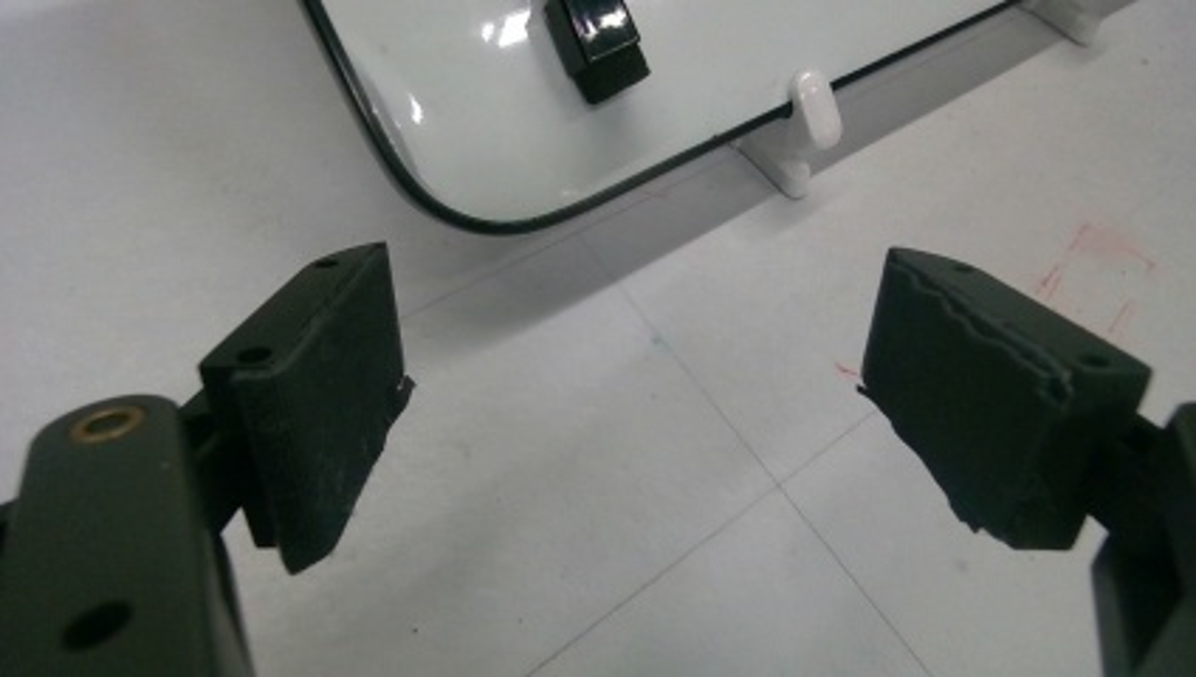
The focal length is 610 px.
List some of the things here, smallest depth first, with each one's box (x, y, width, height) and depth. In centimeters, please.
- white glass board: [307, 0, 692, 231], 13.8 cm
- black rectangular object: [544, 0, 108, 104], 14.0 cm
- white plastic hook: [739, 71, 104, 129], 19.2 cm

